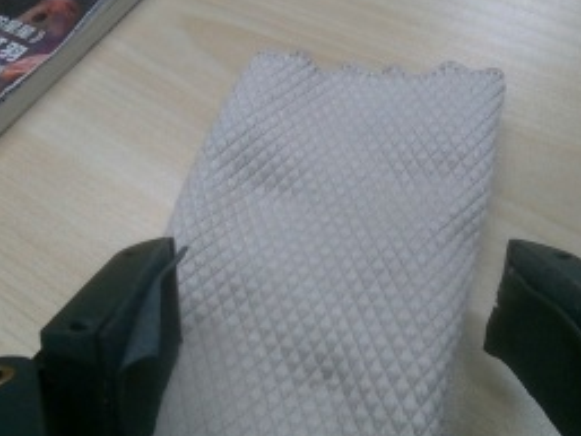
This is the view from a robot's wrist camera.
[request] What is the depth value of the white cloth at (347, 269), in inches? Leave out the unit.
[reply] 3.8
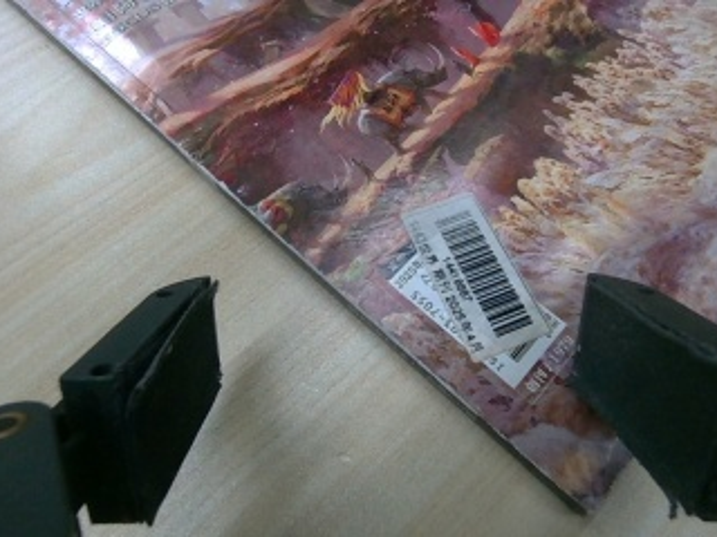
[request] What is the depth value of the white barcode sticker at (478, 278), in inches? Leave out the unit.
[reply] 4.4
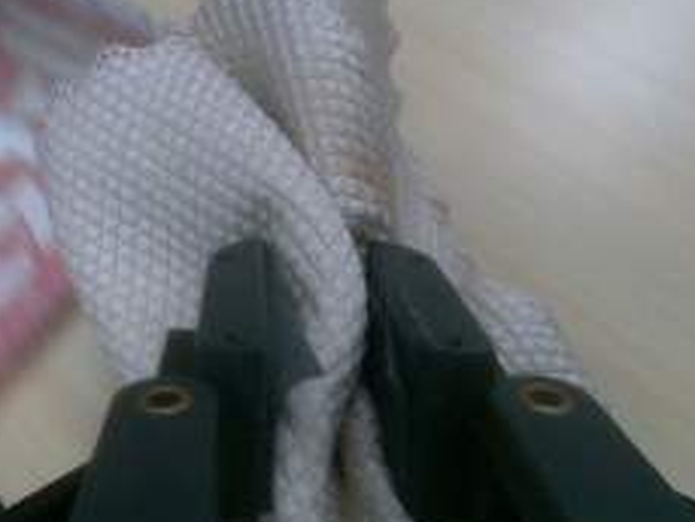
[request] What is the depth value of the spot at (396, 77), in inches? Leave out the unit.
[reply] 8.5
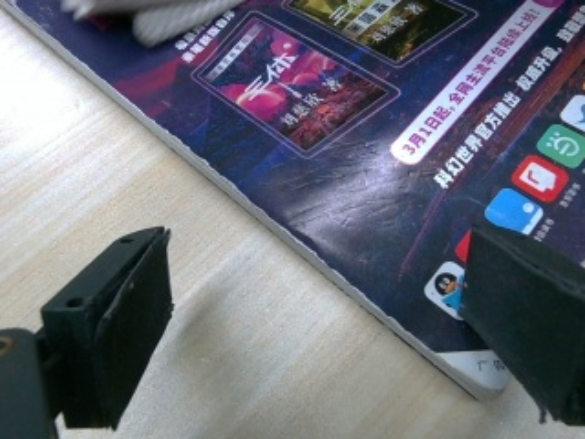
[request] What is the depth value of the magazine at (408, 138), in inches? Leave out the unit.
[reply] 4.9
